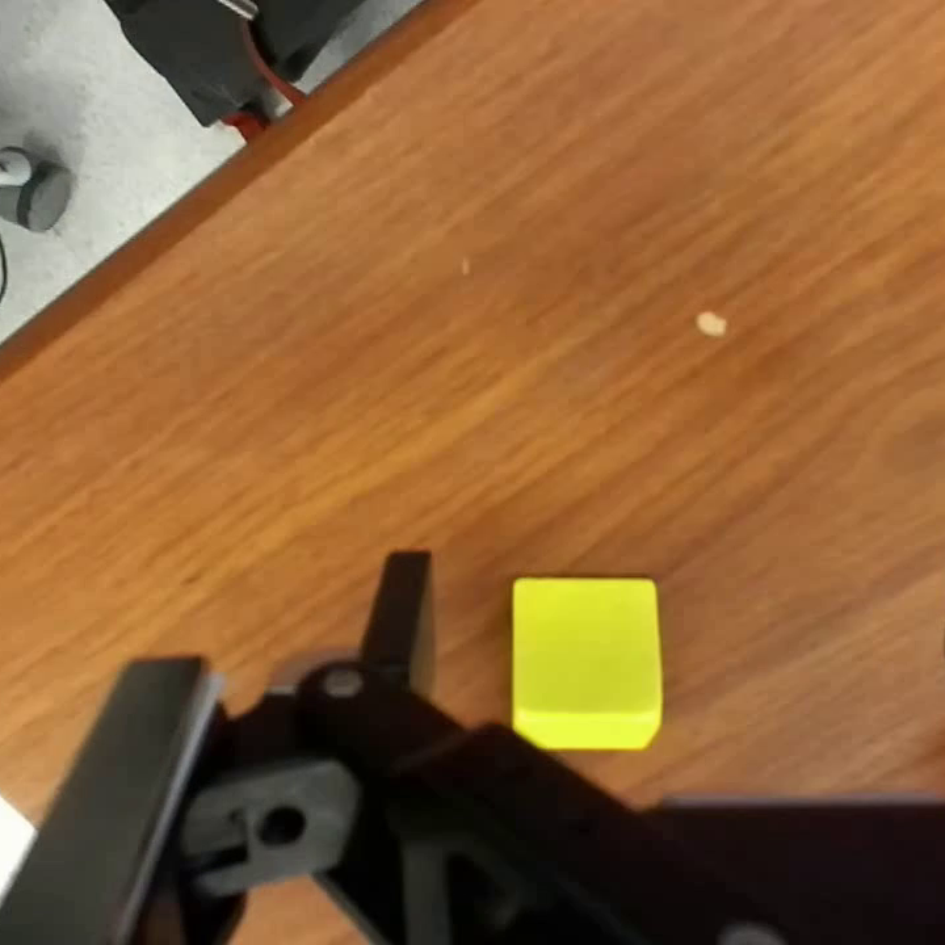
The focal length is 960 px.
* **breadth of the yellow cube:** 0.030 m
